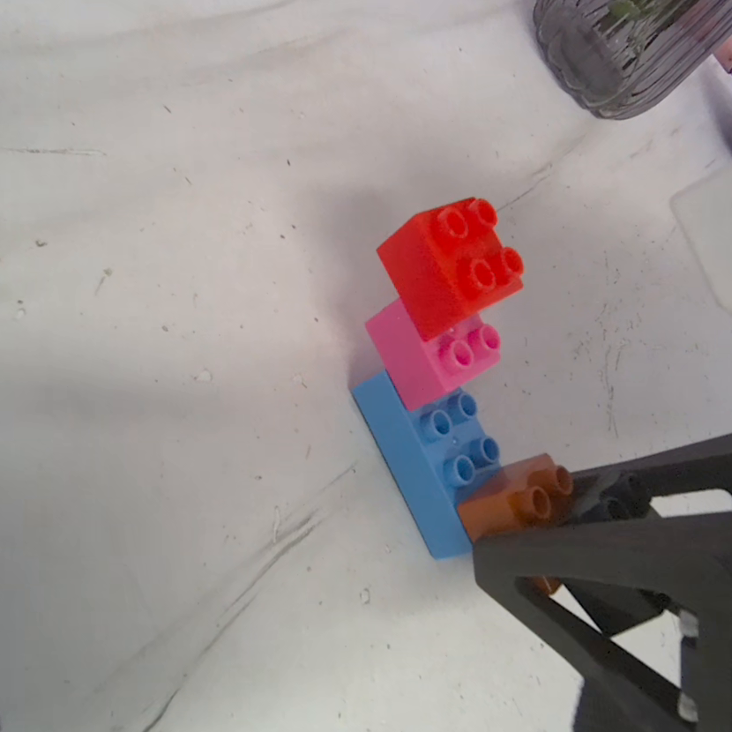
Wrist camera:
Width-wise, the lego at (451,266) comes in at 3.6 cm.
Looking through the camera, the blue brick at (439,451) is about 20.0 cm away.
